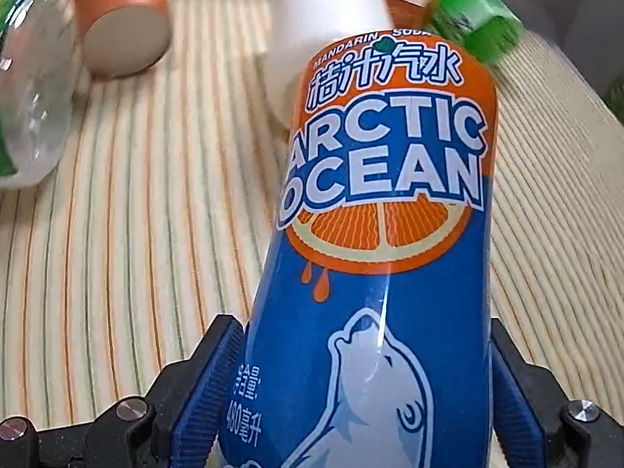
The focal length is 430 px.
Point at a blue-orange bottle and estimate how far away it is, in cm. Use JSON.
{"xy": [354, 433], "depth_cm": 6.8}
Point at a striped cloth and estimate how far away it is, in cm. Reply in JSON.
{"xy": [7, 295], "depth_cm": 12.8}
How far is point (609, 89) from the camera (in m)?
0.72
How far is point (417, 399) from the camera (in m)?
0.07
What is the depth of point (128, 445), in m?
0.06
